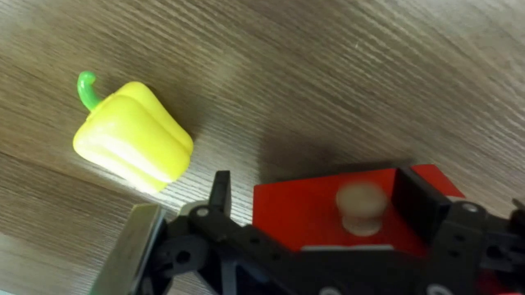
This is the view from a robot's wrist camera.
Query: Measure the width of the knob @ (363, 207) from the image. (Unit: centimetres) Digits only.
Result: 2.4
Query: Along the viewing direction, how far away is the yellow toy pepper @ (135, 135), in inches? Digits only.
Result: 6.2
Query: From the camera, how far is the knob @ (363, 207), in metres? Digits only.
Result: 0.154
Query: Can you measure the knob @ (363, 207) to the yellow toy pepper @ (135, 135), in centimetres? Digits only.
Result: 12.4
